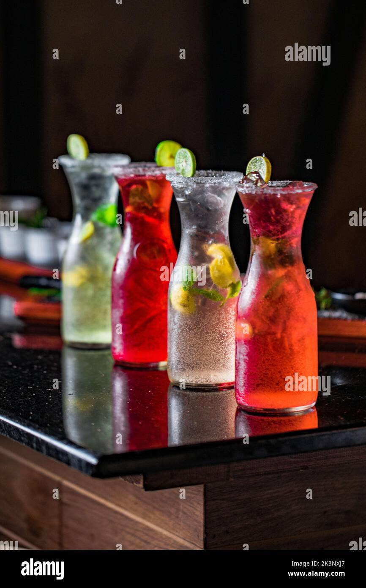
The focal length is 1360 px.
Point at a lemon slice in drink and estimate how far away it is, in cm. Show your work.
Location: (221, 265)
Edge pixels: (218, 243), (225, 287)
Apparent size = √((225 - 218)² + (287 - 243)²) = 45 px
Physical size ≈ 5.0 cm
Distance = focal length · physical size / apparent size = 1360 · 5.0 / 45 = 151.1 cm
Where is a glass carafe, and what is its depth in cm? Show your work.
Location: (276, 304)
Edge pixels: (276, 182), (276, 411)
Apparent size = 411 - 182 = 229 px
Physical size ≈ 23.5 cm
Distance = focal length · physical size / apparent size = 1360 · 23.5 / 229 = 139.6 cm
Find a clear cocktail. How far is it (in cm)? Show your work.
Location: (204, 283)
Edge pixels: (200, 386), (206, 172)
Apparent size = √((206 - 200)² + (386 - 172)²) = 214 px
Physical size ≈ 23.4 cm
Distance = focal length · physical size / apparent size = 1360 · 23.4 / 214 = 148.7 cm
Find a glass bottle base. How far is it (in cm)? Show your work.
Location: (276, 410)
Edge pixels: (239, 407), (314, 405)
Apparent size = √((314 - 239)² + (407 - 405)²) = 75 px
Physical size ≈ 7.7 cm
Distance = focal length · physical size / apparent size = 1360 · 7.7 / 75 = 139.6 cm
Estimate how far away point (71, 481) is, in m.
1.762
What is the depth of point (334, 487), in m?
1.491
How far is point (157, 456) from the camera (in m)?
1.299
